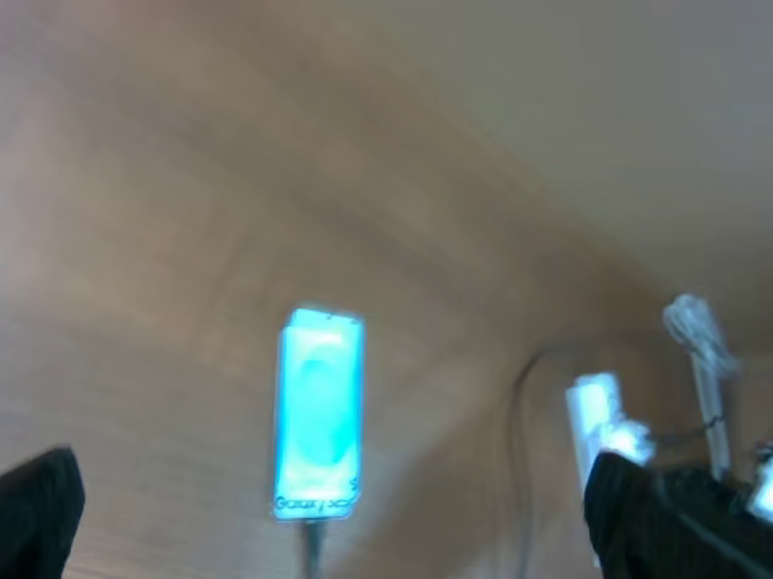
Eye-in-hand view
| lens-to-phone at (321, 335) distance (metres) | 0.429 |
| the phone at (321, 335) lateral side relative to the gripper | left |
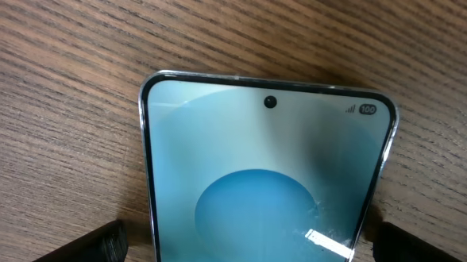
| lens-to-phone at (267, 149) distance (metres) | 0.080 |
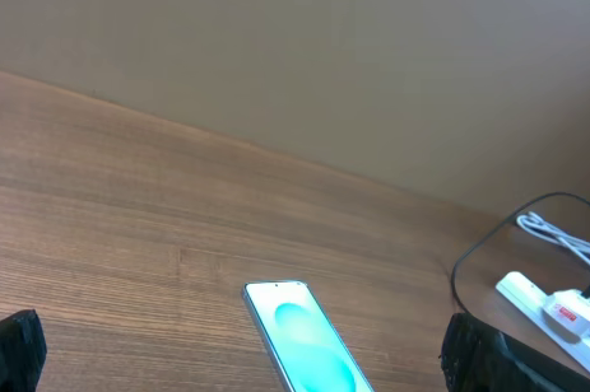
| lens-to-phone at (328, 385) distance (metres) | 0.308 |
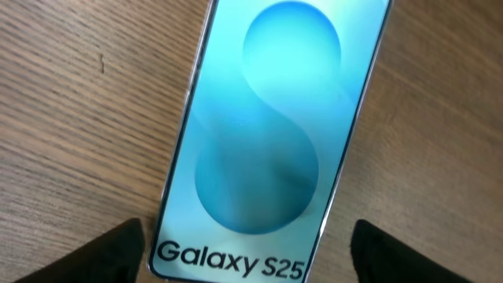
| lens-to-phone at (287, 52) distance (metres) | 0.102 |
